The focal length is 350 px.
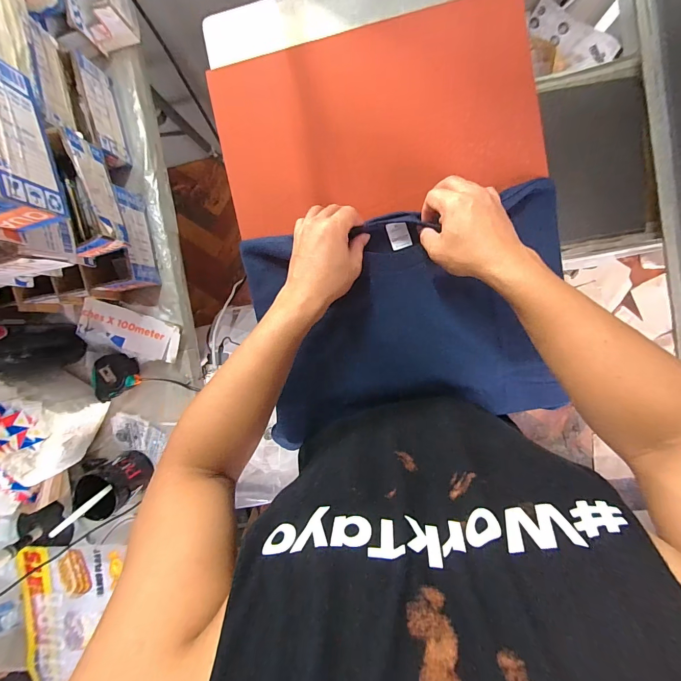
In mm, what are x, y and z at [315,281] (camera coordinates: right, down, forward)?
(-27, -63, 365)

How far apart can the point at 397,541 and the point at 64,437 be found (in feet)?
2.023

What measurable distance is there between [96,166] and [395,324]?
49.0 centimetres

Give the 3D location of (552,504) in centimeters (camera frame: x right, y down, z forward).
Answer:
(13.3, 10.3, 21.7)

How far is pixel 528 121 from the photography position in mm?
419

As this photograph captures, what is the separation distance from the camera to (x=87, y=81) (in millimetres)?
540

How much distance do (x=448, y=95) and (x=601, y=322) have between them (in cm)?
32.6

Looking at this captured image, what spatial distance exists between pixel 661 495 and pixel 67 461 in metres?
0.823

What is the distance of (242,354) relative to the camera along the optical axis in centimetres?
35.7

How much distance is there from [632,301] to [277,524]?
1565 mm

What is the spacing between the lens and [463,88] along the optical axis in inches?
16.61

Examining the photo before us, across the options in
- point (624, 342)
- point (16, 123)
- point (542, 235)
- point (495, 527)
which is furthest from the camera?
point (542, 235)

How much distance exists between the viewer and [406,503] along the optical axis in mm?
249

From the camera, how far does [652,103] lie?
0.438 metres

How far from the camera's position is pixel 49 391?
587 mm

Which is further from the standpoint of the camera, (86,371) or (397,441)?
(86,371)

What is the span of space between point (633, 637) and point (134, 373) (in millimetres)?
713

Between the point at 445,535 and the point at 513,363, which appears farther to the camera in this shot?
the point at 513,363

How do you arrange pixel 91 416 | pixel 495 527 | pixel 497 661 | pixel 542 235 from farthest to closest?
pixel 91 416
pixel 542 235
pixel 495 527
pixel 497 661

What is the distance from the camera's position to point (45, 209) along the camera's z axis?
0.345m

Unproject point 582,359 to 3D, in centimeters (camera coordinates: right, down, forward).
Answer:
(21.8, 1.7, 31.3)

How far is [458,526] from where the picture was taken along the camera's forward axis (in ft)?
0.739
